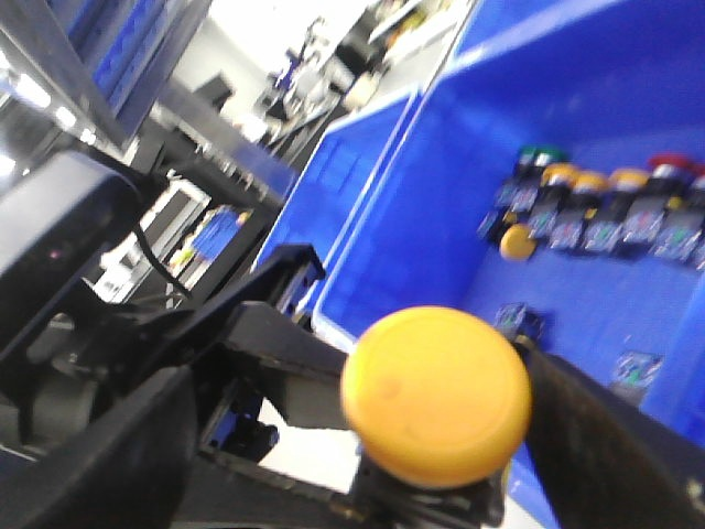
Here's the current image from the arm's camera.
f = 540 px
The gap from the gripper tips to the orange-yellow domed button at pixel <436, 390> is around two centimetres.
